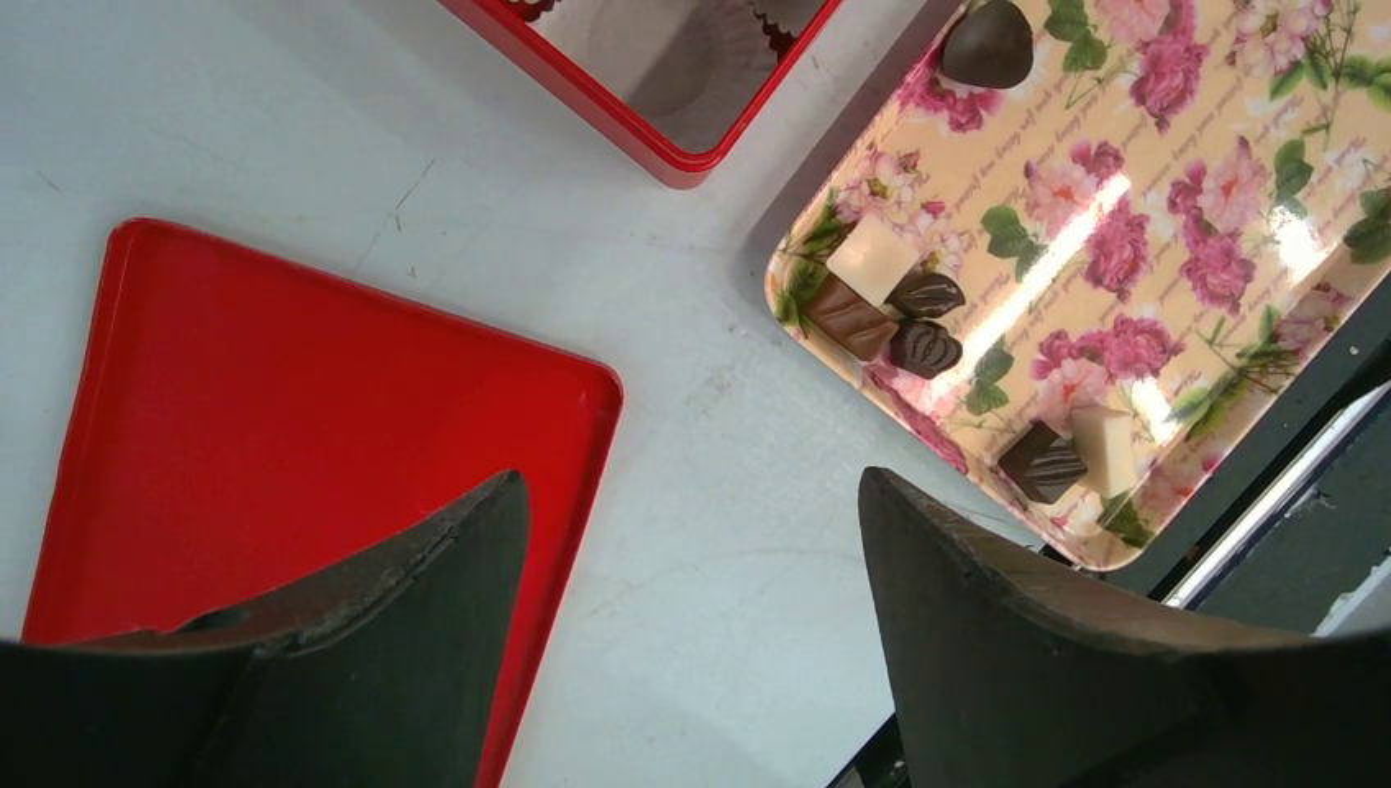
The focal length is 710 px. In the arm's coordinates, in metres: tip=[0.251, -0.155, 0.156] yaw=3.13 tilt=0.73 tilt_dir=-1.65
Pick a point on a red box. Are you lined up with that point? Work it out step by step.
Red box: at (586, 94)
Spot straight below the gripper: (670, 382)
Error right in the picture ≈ -0.028 m
Error up in the picture ≈ 0.101 m
Picture right, in the arm's axes = (cos(yaw), sin(yaw)) = (cos(3.13), sin(3.13)) = (-1.000, 0.012)
Picture up, in the arm's axes = (-sin(yaw), cos(yaw)) = (-0.012, -1.000)
Move = error right × picture right + error up × picture up = -0.028 × (-1.000, 0.012) + 0.101 × (-0.012, -1.000) = (0.027, -0.101) m
New position = tip + move = (0.251, -0.155) + (0.027, -0.101) = (0.278, -0.256) m
Length of the move = √(0.027² + (-0.101)²) = 0.105 m
Lined up (within 0.02 m)? 0.105 ≥ 0.02, so no
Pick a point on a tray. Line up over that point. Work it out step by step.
Tray: at (1142, 197)
Spot straight below the gripper: (670, 382)
Error right in the picture ≈ 0.198 m
Error up in the picture ≈ 0.077 m
Picture right, in the arm's axes = (cos(yaw), sin(yaw)) = (cos(3.13), sin(3.13)) = (-1.000, 0.012)
Picture up, in the arm's axes = (-sin(yaw), cos(yaw)) = (-0.012, -1.000)
Move = error right × picture right + error up × picture up = 0.198 × (-1.000, 0.012) + 0.077 × (-0.012, -1.000) = (-0.199, -0.075) m
New position = tip + move = (0.251, -0.155) + (-0.199, -0.075) = (0.052, -0.230) m
Length of the move = √((-0.199)² + (-0.075)²) = 0.213 m
Already lined up (within 0.02 m)? 0.213 ≥ 0.02, so no
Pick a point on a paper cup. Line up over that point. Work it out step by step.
Paper cup: at (678, 53)
Spot straight below the gripper: (670, 382)
Error right in the picture ≈ 0.004 m
Error up in the picture ≈ 0.129 m
Picture right, in the arm's axes = (cos(yaw), sin(yaw)) = (cos(3.13), sin(3.13)) = (-1.000, 0.012)
Picture up, in the arm's axes = (-sin(yaw), cos(yaw)) = (-0.012, -1.000)
Move = error right × picture right + error up × picture up = 0.004 × (-1.000, 0.012) + 0.129 × (-0.012, -1.000) = (-0.006, -0.129) m
New position = tip + move = (0.251, -0.155) + (-0.006, -0.129) = (0.245, -0.284) m
Length of the move = √((-0.006)² + (-0.129)²) = 0.129 m
Already lined up (within 0.02 m)? 0.129 ≥ 0.02, so no
